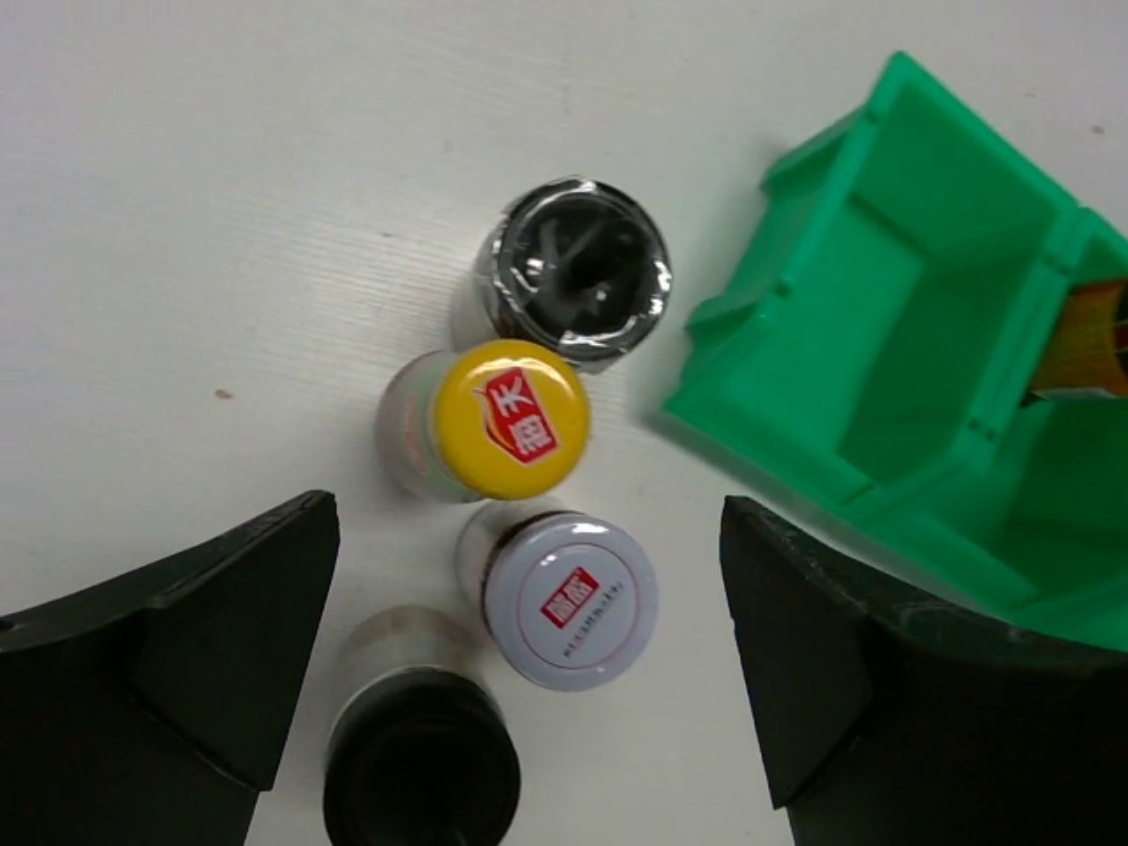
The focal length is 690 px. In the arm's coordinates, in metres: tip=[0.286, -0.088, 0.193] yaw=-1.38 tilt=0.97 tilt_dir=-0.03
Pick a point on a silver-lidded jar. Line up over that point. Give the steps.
Silver-lidded jar: at (570, 277)
Where the gripper would land: (525, 507)
Error right in the picture ≈ 0.032 m
Error up in the picture ≈ 0.070 m
Picture right, in the arm's axes = (cos(yaw), sin(yaw)) = (cos(-1.38), sin(-1.38)) = (0.190, -0.982)
Picture up, in the arm's axes = (-sin(yaw), cos(yaw)) = (0.982, 0.190)
Move = error right · picture right + error up · picture up = 0.032 · (0.190, -0.982) + 0.070 · (0.982, 0.190) = (0.075, -0.018) m
Target = tip + move = (0.286, -0.088) + (0.075, -0.018) = (0.361, -0.106) m
Length of the move = √(0.075² + (-0.018)²) = 0.077 m
Lined up to begin with (within 0.02 m)? 0.077 ≥ 0.02, so no
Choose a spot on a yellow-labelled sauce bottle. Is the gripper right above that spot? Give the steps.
Yellow-labelled sauce bottle: at (487, 422)
Where the gripper would land: (525, 507)
Error right in the picture ≈ -0.010 m
Error up in the picture ≈ 0.017 m
Picture right, in the arm's axes = (cos(yaw), sin(yaw)) = (cos(-1.38), sin(-1.38)) = (0.190, -0.982)
Picture up, in the arm's axes = (-sin(yaw), cos(yaw)) = (0.982, 0.190)
Move = error right · picture right + error up · picture up = -0.010 · (0.190, -0.982) + 0.017 · (0.982, 0.190) = (0.015, 0.013) m
Target = tip + move = (0.286, -0.088) + (0.015, 0.013) = (0.301, -0.075) m
Length of the move = √(0.015² + 0.013²) = 0.01985 m
Lined up (within 0.02 m)? 0.01985 < 0.02, so yes
